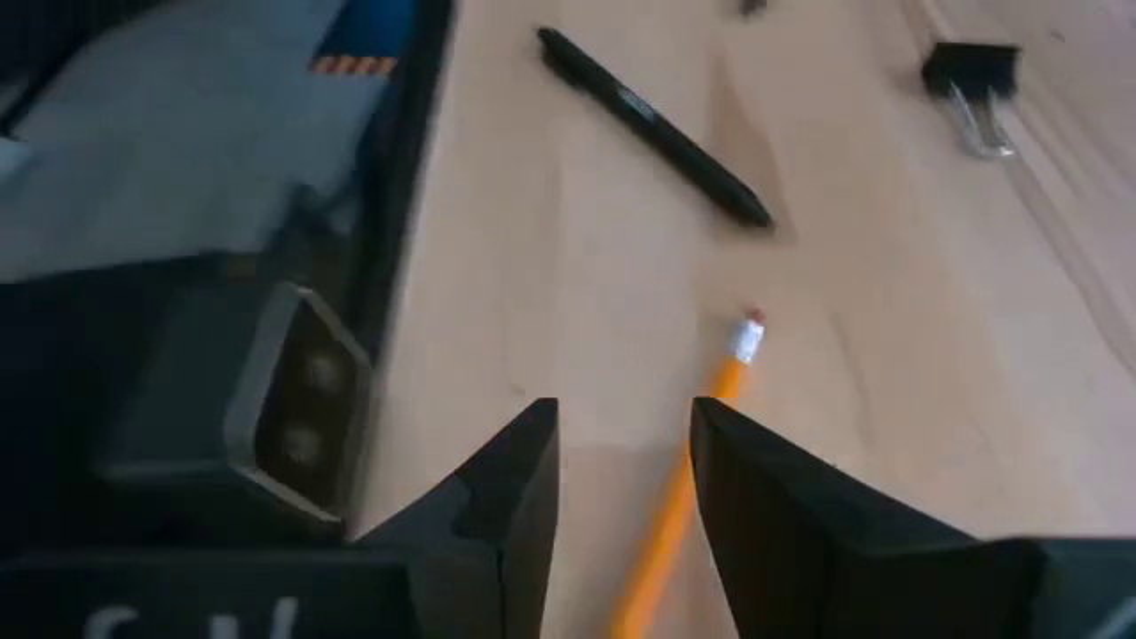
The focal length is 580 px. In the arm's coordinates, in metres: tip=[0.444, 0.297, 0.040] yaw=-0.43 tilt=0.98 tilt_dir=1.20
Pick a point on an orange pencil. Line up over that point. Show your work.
Orange pencil: at (664, 542)
Going straight down, the gripper lands at: (634, 491)
Error right in the picture ≈ 0.007 m
Error up in the picture ≈ -0.012 m
Picture right, in the arm's axes = (cos(yaw), sin(yaw)) = (cos(-0.43), sin(-0.43)) = (0.909, -0.417)
Picture up, in the arm's axes = (-sin(yaw), cos(yaw)) = (0.417, 0.909)
Move = error right · picture right + error up · picture up = 0.007 · (0.909, -0.417) + (-0.012) · (0.417, 0.909) = (0.001, -0.014) m
New position = tip + move = (0.444, 0.297) + (0.001, -0.014) = (0.445, 0.283) m
Length of the move = √(0.001² + (-0.014)²) = 0.014 m
Lined up before the move (within 0.02 m)? 0.014 < 0.02, so yes
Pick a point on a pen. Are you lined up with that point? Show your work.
Pen: at (570, 63)
Going straight down, the gripper lands at: (634, 491)
Error right in the picture ≈ -0.017 m
Error up in the picture ≈ 0.176 m
Picture right, in the arm's axes = (cos(yaw), sin(yaw)) = (cos(-0.43), sin(-0.43)) = (0.909, -0.417)
Picture up, in the arm's axes = (-sin(yaw), cos(yaw)) = (0.417, 0.909)
Move = error right · picture right + error up · picture up = -0.017 · (0.909, -0.417) + 0.176 · (0.417, 0.909) = (0.058, 0.167) m
New position = tip + move = (0.444, 0.297) + (0.058, 0.167) = (0.502, 0.464) m
Length of the move = √(0.058² + 0.167²) = 0.177 m
Lined up (within 0.02 m)? 0.177 ≥ 0.02, so no
